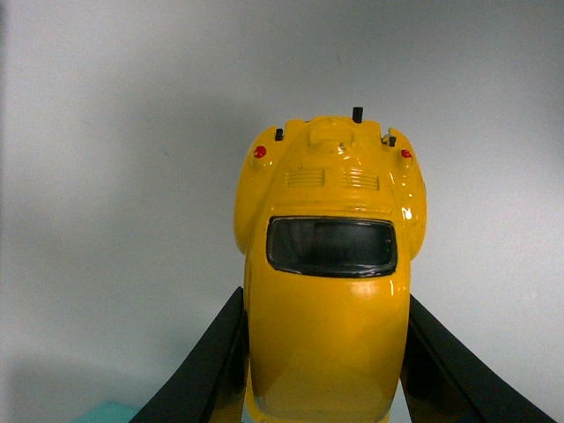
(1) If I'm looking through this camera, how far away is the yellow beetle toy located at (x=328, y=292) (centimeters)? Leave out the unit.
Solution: 7.2
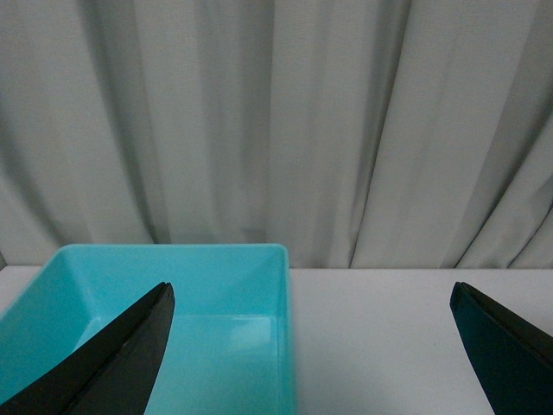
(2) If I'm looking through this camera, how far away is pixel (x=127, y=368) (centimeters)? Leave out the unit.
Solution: 7.4
